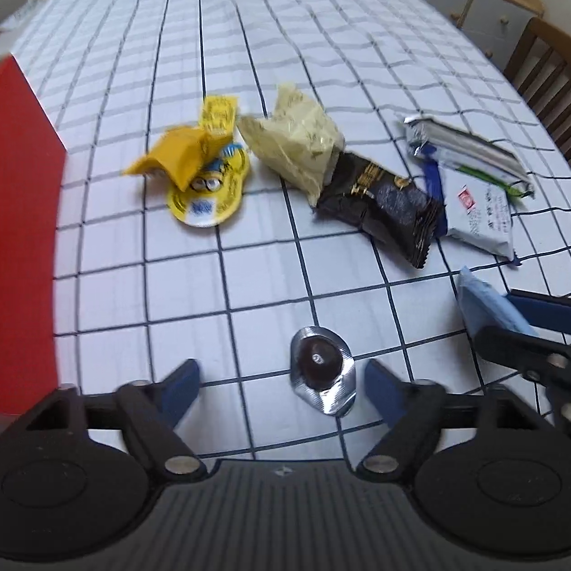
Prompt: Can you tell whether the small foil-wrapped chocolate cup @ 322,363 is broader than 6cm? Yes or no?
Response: no

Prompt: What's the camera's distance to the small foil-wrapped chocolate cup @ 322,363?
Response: around 0.17m

